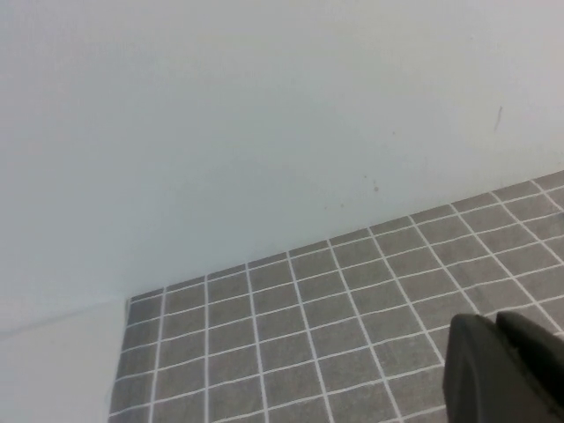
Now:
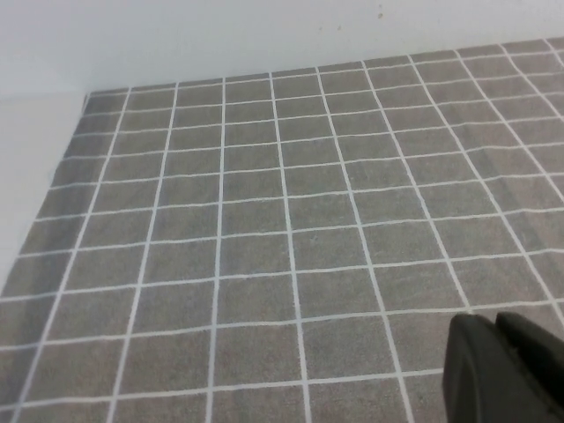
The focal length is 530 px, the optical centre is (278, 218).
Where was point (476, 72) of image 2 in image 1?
[473, 225]
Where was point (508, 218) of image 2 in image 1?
hidden
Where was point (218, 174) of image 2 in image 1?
[257, 375]
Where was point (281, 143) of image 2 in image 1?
[310, 329]
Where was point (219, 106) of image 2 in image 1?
[247, 295]
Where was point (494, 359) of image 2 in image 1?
on the gripper
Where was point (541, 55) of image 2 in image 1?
[533, 197]
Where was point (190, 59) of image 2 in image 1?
[215, 254]
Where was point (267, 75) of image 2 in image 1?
[285, 255]
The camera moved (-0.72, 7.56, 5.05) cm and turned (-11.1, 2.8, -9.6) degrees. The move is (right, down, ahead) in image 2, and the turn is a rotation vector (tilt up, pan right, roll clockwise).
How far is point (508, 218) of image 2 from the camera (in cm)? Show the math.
Match in image 1: hidden, so can't triangulate
Depth ≈ 37.4 cm
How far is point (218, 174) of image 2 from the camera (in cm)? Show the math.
Match in image 1: (257, 375)
Lens distortion: small
Without the rotation = (257, 375) rotated by (11.1, -2.8, 9.6) degrees = (216, 261)
Shift in y = 261 - 174 = 87 px
Pixels from centre = 261 - 218 = 43 px
Depth = (focal length × move down - pixels from centre × move ahead) / shift = (530 × 7.56 - 43 × 5.05) / 87 = (4006.8 - 217.15) / 87 = 3789.65 / 87 = 43.6 cm
